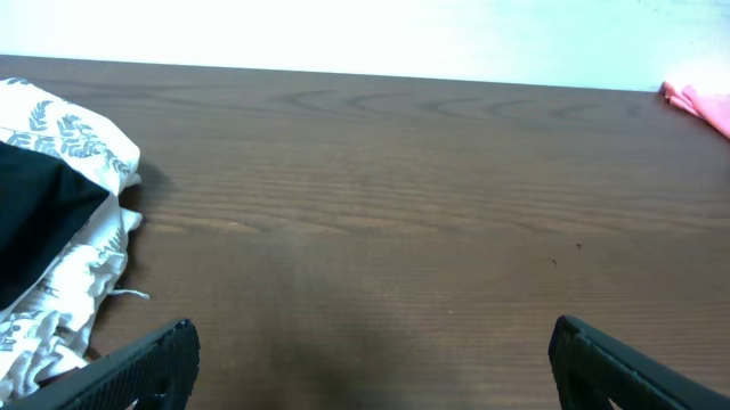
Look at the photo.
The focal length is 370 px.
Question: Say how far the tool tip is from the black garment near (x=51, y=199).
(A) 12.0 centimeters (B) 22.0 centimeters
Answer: (B) 22.0 centimeters

